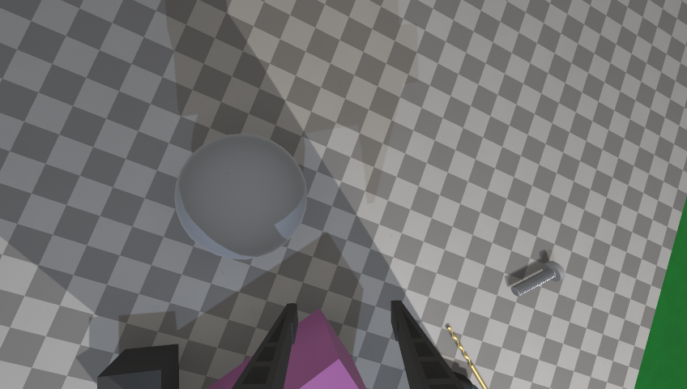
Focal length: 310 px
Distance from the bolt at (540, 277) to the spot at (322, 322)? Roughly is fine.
approx 0.17 m
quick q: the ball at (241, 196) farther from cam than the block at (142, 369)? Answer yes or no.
No.
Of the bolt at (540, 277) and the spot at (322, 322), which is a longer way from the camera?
That would be the bolt at (540, 277).
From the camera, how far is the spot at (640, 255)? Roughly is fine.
0.27 m from the camera.
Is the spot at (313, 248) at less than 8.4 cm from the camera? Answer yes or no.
No.
